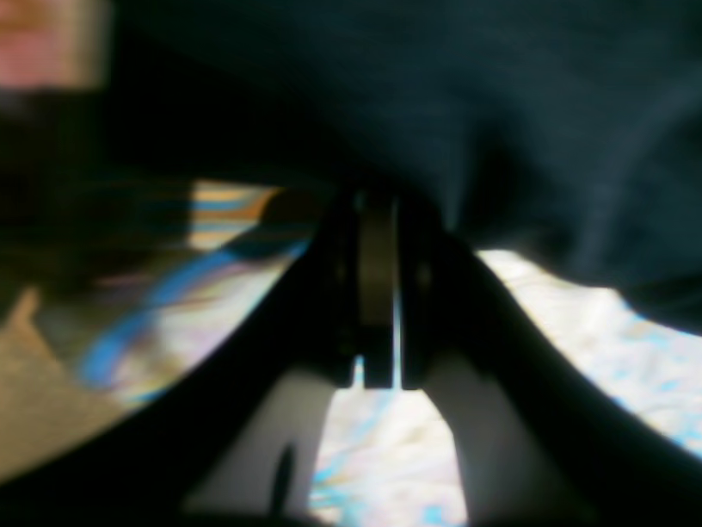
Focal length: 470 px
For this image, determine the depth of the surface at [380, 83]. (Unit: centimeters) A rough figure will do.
11 cm.
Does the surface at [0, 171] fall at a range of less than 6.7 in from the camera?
yes
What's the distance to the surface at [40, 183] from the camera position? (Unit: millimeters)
100 mm.
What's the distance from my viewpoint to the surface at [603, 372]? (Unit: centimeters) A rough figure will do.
19 cm from the camera.
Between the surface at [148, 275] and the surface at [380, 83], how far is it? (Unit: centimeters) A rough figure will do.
I'd say 7 cm.
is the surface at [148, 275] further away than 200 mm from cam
no
